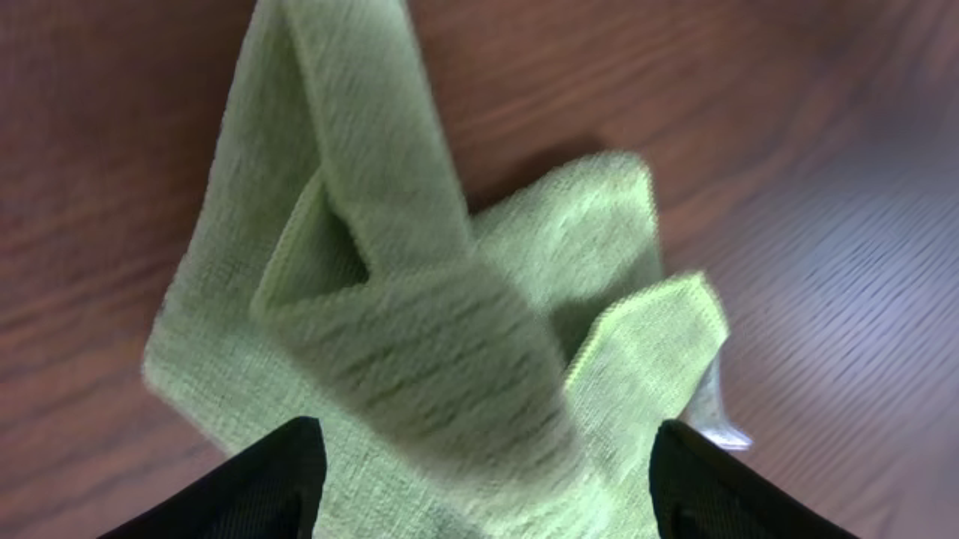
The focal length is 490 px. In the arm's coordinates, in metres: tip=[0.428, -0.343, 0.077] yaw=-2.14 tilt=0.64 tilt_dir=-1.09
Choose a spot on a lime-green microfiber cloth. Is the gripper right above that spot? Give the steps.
Lime-green microfiber cloth: pixel (487, 345)
Spot straight below the gripper: (457, 426)
Offset right in the image ≈ 0.008 m
Offset up in the image ≈ 0.018 m
Image right, in the arm's axes = (cos(yaw), sin(yaw)) = (cos(-2.14), sin(-2.14)) = (-0.539, -0.842)
Image up, in the arm's axes = (-sin(yaw), cos(yaw)) = (0.842, -0.539)
Move = offset right × image right + offset up × image up = 0.008 × (-0.539, -0.842) + 0.018 × (0.842, -0.539) = (0.011, -0.016) m
Goal = tip + move = (0.428, -0.343) + (0.011, -0.016) = (0.439, -0.359) m
Length of the move = √(0.011² + (-0.016)²) = 0.019 m
Lined up (within 0.02 m)? 0.019 < 0.02, so yes
